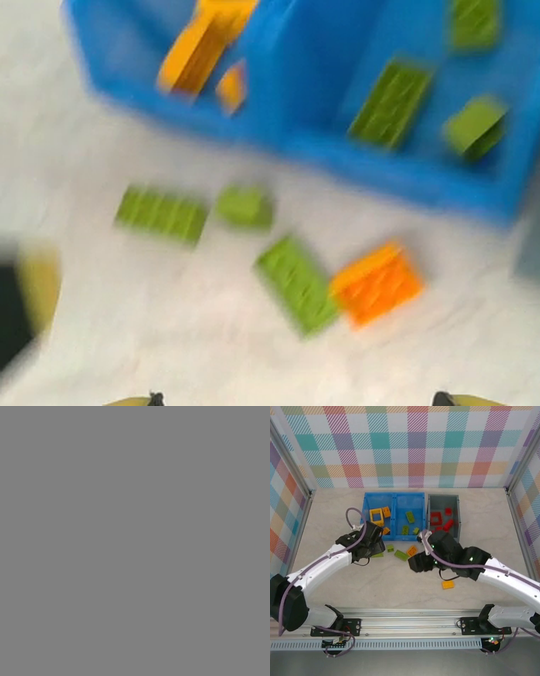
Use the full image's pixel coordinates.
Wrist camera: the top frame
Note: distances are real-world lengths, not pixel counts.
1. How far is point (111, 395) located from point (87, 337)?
4.8cm.
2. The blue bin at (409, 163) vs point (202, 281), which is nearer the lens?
The blue bin at (409, 163).
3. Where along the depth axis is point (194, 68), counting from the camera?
42.7cm.
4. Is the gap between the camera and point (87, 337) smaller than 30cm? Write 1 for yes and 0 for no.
0
